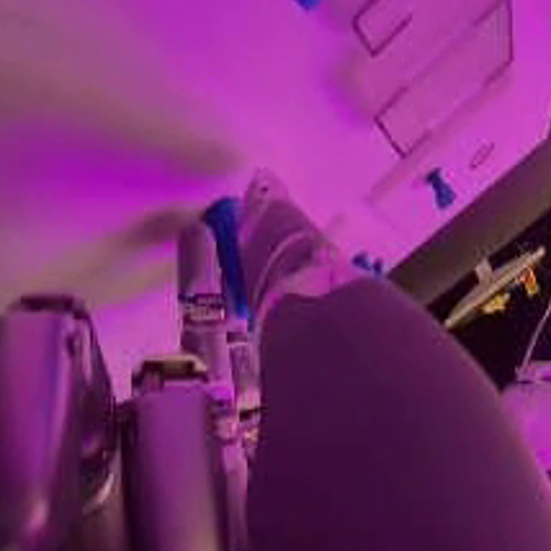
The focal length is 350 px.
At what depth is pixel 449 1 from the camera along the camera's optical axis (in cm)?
10.1

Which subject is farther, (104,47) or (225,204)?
(225,204)

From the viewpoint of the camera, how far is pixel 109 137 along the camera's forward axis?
0.351 ft

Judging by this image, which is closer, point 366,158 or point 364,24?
point 364,24

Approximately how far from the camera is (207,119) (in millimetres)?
122

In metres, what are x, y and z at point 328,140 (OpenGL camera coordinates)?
(0.024, 0.051, -0.158)

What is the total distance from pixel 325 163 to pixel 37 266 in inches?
5.33

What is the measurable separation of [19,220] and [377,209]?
204 millimetres

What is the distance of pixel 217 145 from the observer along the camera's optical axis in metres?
0.133

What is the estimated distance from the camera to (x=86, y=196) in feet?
0.387

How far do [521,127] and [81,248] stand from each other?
304mm

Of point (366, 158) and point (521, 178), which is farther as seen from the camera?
point (521, 178)

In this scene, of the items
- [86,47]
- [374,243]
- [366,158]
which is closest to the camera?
[86,47]

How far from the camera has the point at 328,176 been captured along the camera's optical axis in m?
0.180

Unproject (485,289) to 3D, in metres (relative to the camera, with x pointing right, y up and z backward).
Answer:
(1.032, -0.031, -1.516)

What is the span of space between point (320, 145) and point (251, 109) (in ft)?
0.144

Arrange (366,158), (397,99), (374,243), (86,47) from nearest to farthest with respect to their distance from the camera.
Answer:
1. (86,47)
2. (397,99)
3. (366,158)
4. (374,243)

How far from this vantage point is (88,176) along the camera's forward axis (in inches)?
4.43

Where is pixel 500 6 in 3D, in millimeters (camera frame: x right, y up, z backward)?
(80, 86, -101)

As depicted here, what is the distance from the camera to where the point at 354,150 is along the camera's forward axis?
172 mm

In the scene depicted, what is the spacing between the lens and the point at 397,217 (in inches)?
10.17

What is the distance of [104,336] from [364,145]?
0.165 meters

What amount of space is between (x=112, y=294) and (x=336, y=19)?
5.47 inches
